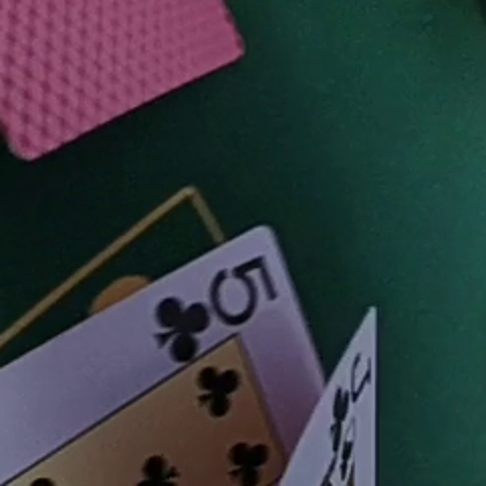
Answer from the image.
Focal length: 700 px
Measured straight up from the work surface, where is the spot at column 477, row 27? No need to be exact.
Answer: 0 mm
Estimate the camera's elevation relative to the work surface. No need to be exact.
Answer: 101 mm
